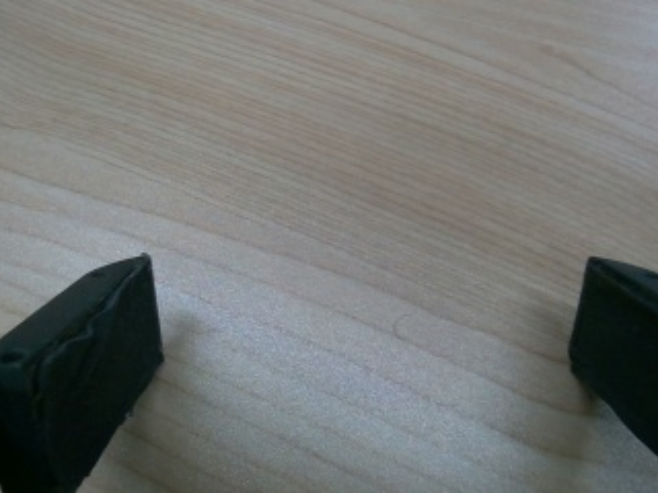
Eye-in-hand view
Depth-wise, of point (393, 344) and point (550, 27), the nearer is point (393, 344).
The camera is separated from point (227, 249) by 11.0cm.
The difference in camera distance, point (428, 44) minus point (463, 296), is 3.9cm.
